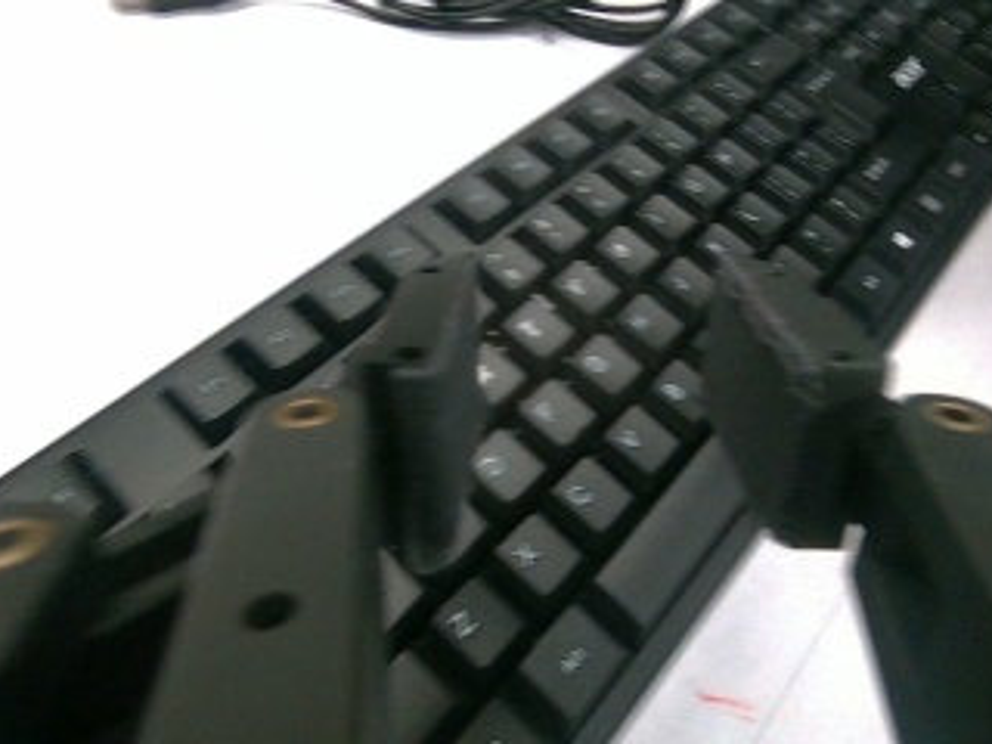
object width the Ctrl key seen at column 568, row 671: 1.6 centimeters
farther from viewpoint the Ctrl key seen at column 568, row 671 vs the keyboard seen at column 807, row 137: the keyboard
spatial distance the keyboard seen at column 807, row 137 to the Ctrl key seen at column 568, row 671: 19.0 centimeters
